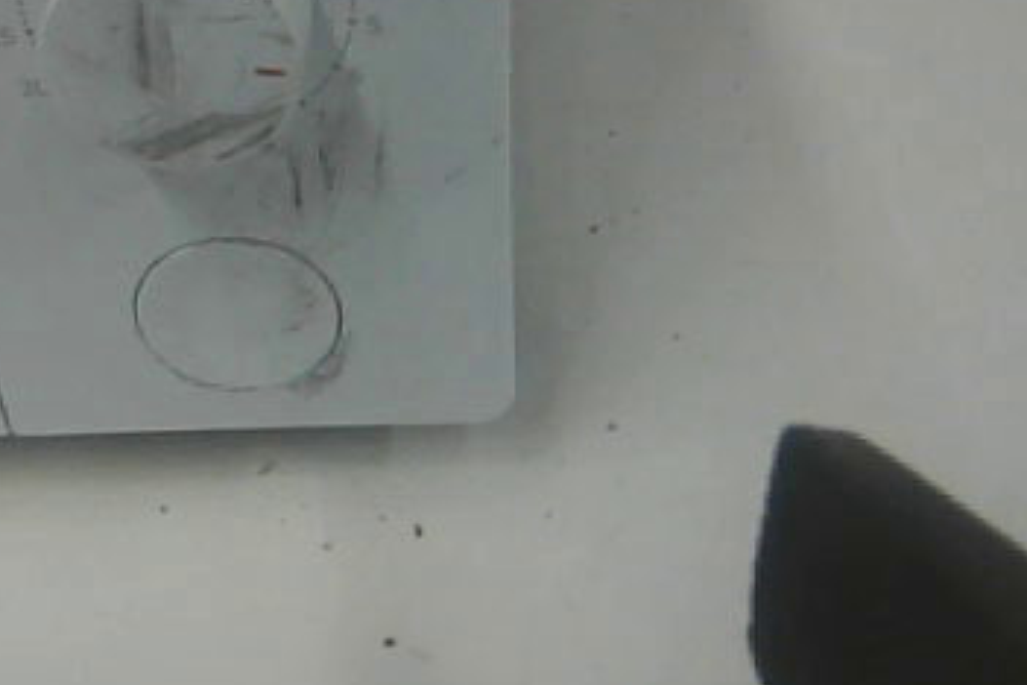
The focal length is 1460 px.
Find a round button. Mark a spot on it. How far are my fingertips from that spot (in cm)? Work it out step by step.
Where the fingertips would meet: pixel (329, 537), depth ≈ 12.0 cm
Round button: pixel (241, 314), depth ≈ 24.8 cm
Forward = object depth − fingertip depth = 24.8 − 12.0 = 12.8 cm
Right of the fingertips ≈ -1.5 cm
Down from the fingertips ≈ -0.5 cm
Total distance = √(forward² + right² + down²) = √(12.8² + (-1.5)² + (-0.5)²) = 12.9 cm
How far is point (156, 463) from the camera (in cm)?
28.5
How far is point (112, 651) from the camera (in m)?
0.251
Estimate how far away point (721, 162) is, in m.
0.346
